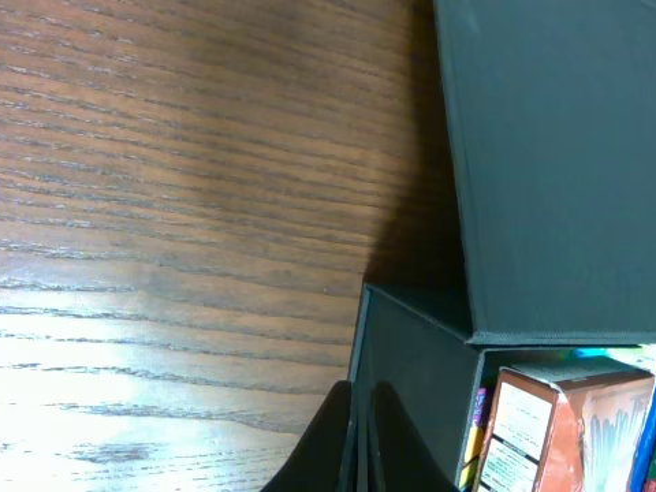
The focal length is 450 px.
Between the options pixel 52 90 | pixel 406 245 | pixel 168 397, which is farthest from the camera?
pixel 406 245

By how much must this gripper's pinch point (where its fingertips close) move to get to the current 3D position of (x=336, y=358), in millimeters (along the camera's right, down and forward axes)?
(-2, 18, 111)

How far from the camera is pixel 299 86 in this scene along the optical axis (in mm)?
180

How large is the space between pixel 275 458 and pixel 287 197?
0.392 feet

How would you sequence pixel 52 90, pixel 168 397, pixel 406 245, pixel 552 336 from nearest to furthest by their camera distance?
pixel 552 336 < pixel 52 90 < pixel 168 397 < pixel 406 245

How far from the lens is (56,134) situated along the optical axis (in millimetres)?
157

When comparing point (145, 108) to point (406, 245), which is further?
point (406, 245)

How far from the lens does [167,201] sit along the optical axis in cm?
17.2

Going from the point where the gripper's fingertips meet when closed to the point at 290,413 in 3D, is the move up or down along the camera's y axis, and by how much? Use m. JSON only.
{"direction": "down", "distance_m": 0.042}

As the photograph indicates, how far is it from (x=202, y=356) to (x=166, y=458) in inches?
1.81

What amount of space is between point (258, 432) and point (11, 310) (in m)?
0.107

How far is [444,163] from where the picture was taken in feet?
0.682

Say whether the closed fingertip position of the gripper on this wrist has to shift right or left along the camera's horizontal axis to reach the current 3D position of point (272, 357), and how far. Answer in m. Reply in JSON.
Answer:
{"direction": "left", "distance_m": 0.030}

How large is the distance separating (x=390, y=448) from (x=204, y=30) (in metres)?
0.159

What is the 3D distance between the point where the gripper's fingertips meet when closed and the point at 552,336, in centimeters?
7.4

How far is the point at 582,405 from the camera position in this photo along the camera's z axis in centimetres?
14.0

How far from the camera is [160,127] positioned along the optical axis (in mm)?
167

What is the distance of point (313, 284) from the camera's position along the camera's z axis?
196 mm

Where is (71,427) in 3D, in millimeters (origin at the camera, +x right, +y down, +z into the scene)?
(-97, 69, 175)

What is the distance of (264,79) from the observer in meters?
0.175

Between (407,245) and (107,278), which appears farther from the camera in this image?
(407,245)

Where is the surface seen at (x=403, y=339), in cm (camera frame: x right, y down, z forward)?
(3.0, 3.7, 17.2)

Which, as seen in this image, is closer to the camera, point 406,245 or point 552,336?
point 552,336

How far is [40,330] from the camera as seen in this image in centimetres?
16.5

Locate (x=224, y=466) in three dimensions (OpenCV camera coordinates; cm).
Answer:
(-4.5, 9.7, 19.7)

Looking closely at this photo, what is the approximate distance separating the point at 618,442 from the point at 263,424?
14.4 centimetres
